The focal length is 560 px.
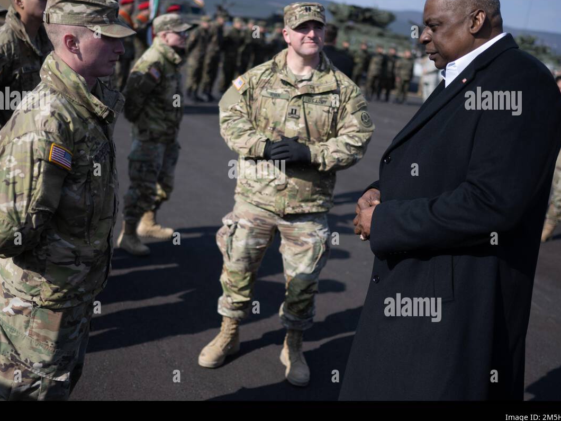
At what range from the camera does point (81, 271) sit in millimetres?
2575

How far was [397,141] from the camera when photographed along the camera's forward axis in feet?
7.61

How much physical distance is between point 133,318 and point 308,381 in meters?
1.57

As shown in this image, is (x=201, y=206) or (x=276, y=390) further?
(x=201, y=206)

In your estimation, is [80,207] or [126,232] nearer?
[80,207]

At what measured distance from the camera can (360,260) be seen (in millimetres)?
6438

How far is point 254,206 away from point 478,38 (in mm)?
2114

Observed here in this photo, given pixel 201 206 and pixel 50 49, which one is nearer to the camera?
pixel 50 49

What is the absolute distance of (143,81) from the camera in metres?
5.64

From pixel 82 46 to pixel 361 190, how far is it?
714cm

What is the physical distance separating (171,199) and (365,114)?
4358 millimetres

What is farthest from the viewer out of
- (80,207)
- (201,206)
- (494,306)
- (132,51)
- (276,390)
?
(132,51)

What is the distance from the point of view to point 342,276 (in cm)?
596

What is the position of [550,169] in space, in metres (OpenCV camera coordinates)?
(0.94, -0.14, 1.98)

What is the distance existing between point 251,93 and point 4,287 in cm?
213

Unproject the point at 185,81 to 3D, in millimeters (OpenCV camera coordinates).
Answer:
(-3451, -4690, 20091)

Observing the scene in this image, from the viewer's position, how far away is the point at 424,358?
2181 mm

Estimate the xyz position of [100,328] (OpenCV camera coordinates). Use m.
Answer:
(-1.43, 0.93, 4.40)

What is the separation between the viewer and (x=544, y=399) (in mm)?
4208

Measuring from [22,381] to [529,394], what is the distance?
11.5 feet

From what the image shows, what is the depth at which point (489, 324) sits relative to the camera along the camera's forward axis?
2098mm

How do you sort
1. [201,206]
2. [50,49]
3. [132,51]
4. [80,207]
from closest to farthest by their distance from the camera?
[80,207]
[50,49]
[201,206]
[132,51]

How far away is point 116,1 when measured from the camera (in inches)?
102
